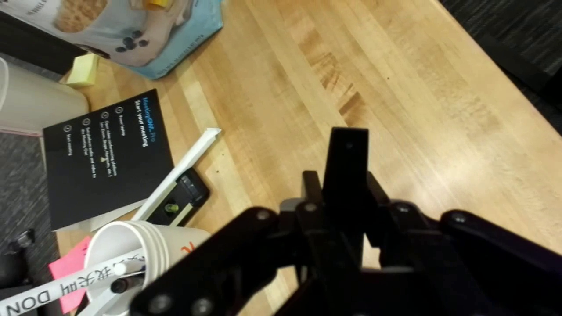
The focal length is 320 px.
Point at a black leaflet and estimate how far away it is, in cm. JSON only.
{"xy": [109, 162], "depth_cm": 43.3}
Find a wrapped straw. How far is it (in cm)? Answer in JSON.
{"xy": [180, 169], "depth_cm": 39.1}
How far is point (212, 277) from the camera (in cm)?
8.7
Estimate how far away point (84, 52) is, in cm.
84.5
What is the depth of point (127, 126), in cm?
44.9
